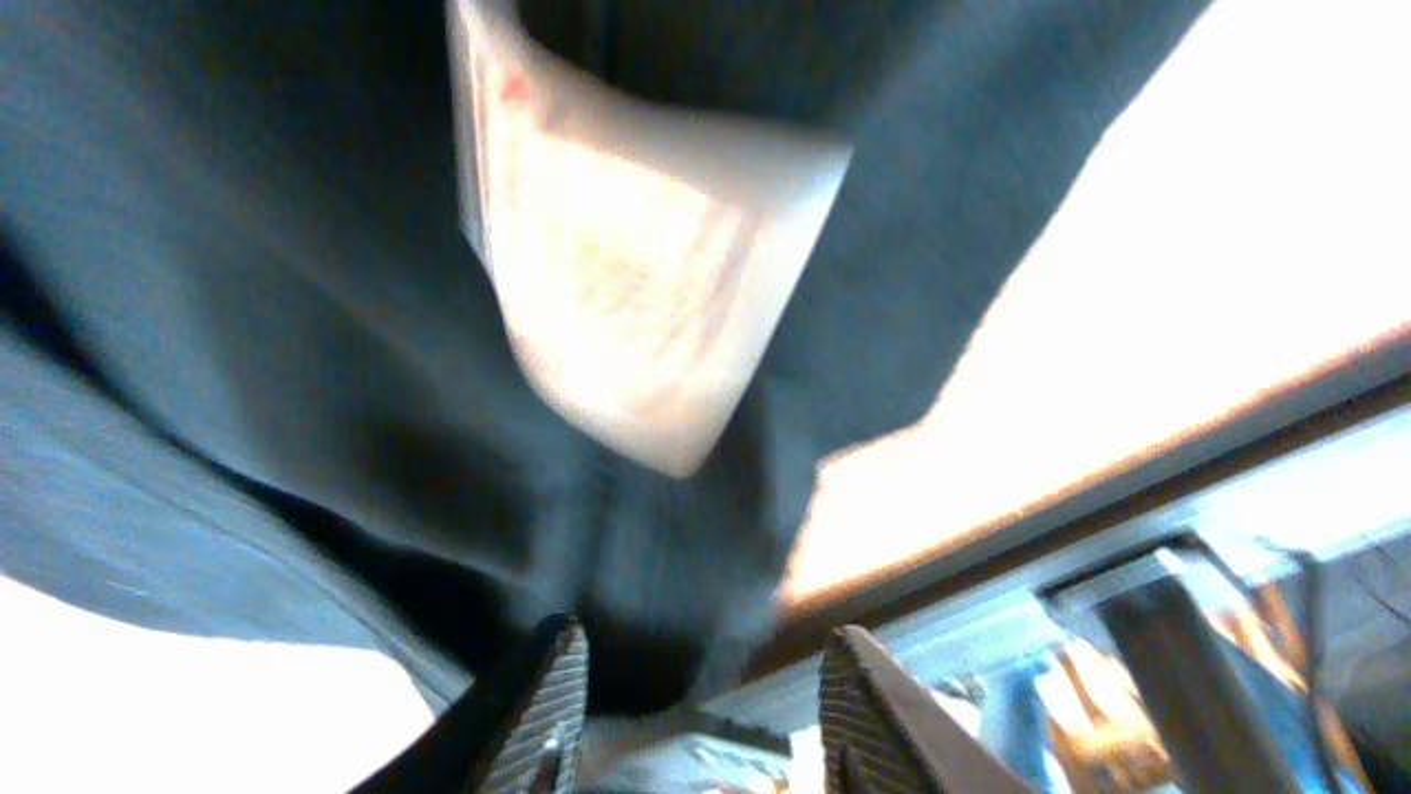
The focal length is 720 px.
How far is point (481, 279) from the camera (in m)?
0.14
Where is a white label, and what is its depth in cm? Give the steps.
Pixel: (629, 265)
Opposite edges: (458, 181), (779, 317)
Apparent size = sqrt((779 - 458)**2 + (317 - 181)**2) = 349 px
Real size ~ 6.6 cm
Distance = focal length * real size / apparent size = 720 * 6.6 / 349 = 13.6 cm
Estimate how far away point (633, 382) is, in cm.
15.4
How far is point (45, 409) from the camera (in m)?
0.15
